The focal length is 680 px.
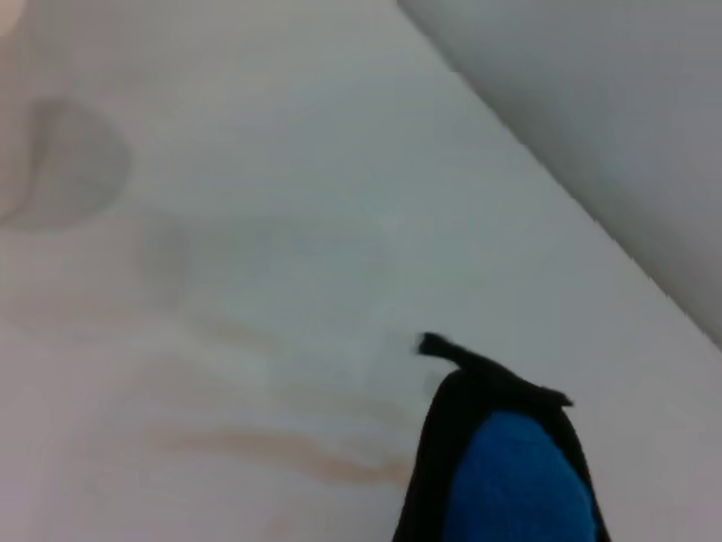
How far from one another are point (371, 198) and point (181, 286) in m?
0.10

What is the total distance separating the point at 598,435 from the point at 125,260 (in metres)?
0.20

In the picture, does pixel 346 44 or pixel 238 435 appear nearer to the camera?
pixel 238 435

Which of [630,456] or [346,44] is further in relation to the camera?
[346,44]

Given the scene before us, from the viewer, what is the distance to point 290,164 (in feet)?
1.04

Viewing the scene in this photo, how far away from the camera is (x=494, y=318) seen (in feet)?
0.96

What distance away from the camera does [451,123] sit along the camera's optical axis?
35.8cm

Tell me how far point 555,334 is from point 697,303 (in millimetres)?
93

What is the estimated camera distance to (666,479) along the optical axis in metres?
0.27

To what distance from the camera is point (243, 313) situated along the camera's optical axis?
267 mm

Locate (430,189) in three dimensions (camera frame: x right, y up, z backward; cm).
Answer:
(3.0, 4.0, -32.8)

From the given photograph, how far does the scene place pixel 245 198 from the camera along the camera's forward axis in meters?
0.30

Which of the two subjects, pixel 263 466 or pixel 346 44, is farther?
pixel 346 44

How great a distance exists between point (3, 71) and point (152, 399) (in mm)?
175

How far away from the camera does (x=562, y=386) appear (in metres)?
0.28

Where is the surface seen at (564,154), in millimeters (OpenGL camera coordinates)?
(104, 63, -365)

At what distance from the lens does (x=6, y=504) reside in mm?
211

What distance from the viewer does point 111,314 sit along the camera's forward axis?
0.837 ft

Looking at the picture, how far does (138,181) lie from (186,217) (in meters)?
0.03

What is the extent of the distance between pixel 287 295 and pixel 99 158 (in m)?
0.10

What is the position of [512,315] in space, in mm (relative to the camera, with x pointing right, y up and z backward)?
(62, -19, -295)
